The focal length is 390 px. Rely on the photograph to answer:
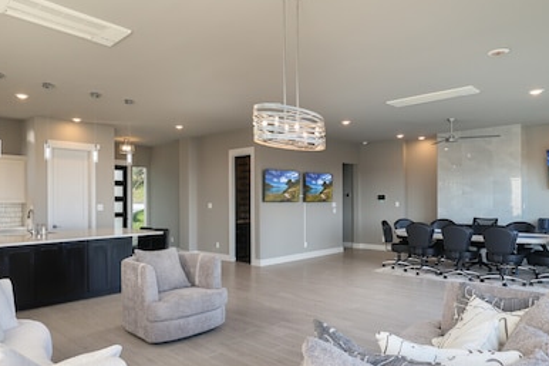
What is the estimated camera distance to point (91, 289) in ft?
16.6

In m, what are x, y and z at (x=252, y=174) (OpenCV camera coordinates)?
(-0.52, -0.17, 8.33)

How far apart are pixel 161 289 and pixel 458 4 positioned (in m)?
3.60

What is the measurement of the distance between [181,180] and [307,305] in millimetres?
5414

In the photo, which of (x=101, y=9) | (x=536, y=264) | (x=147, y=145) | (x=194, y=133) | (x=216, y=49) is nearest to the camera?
(x=101, y=9)

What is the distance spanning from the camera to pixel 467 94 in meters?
6.01

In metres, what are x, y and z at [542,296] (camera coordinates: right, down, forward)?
(1.58, 0.69, 2.55)

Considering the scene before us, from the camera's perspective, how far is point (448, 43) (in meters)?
4.08

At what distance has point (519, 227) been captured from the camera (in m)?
8.48

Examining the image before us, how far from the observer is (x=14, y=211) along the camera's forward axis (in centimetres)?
668

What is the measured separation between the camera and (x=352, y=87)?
5.48 m

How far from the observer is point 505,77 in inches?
209

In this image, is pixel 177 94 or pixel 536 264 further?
pixel 536 264

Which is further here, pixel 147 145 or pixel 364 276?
pixel 147 145

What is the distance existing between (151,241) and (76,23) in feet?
12.9

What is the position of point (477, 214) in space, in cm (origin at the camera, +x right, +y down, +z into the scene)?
(437, 72, 926)

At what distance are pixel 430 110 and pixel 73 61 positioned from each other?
220 inches

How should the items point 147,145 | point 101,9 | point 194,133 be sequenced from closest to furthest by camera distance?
point 101,9 < point 194,133 < point 147,145

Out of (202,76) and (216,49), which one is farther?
(202,76)

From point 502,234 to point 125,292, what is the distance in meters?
5.85

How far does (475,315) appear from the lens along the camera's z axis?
239 cm

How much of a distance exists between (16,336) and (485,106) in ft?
23.4

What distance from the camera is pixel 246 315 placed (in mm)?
4518
